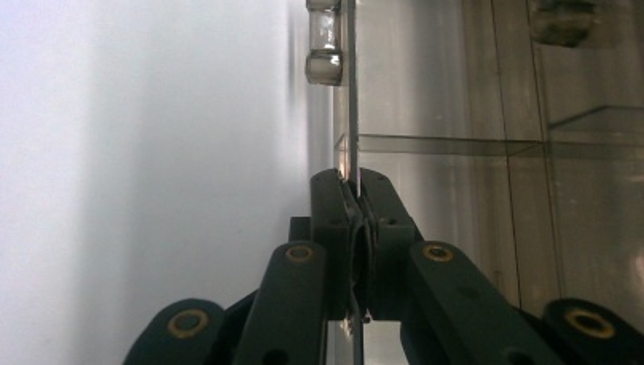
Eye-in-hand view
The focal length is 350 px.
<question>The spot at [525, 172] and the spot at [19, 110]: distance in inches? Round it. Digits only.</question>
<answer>7</answer>
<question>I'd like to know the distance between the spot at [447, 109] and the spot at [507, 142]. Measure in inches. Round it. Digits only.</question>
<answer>1</answer>
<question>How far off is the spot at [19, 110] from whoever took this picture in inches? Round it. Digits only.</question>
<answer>5</answer>
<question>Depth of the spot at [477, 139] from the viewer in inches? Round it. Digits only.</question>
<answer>5</answer>
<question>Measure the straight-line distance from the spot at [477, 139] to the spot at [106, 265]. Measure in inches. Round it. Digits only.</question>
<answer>6</answer>
